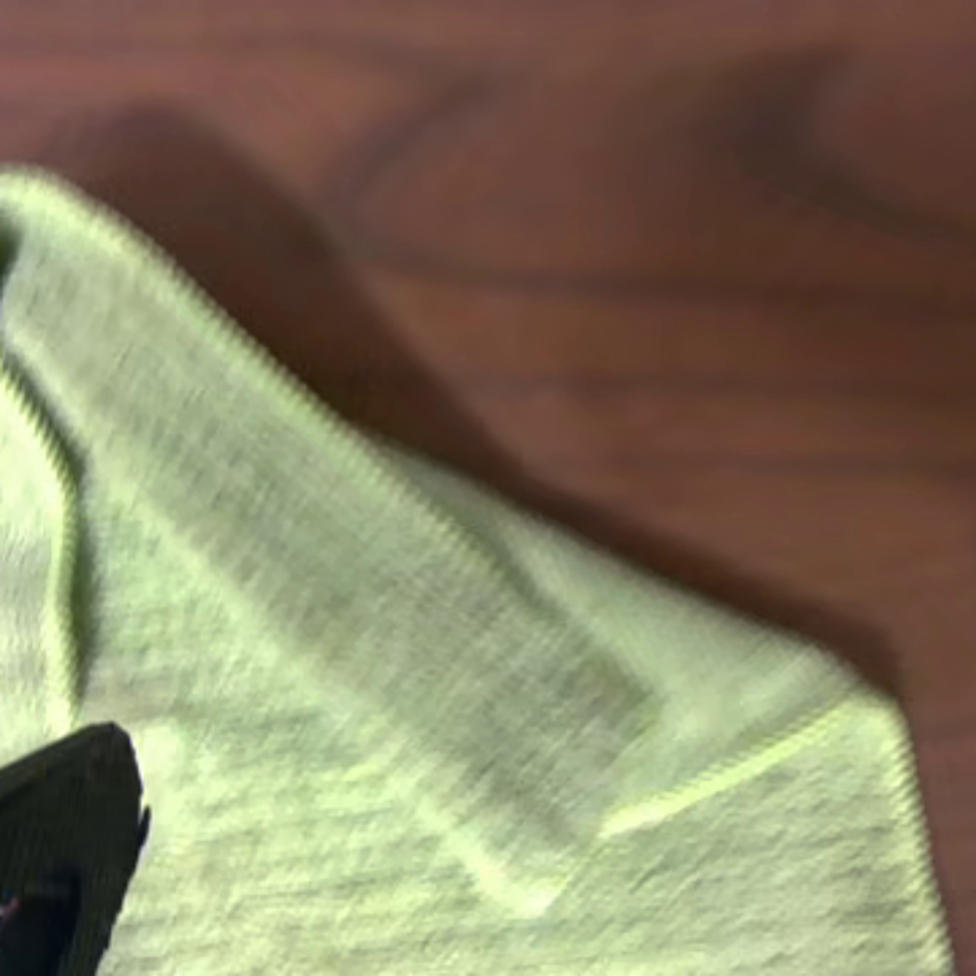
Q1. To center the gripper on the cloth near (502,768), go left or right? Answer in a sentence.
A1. To reach the cloth, the hand has to go left.

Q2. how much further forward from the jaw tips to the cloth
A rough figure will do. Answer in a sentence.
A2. For the fingertips to be even with the cloth, the arm must advance 7cm.

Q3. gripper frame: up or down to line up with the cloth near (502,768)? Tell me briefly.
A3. Shift down.

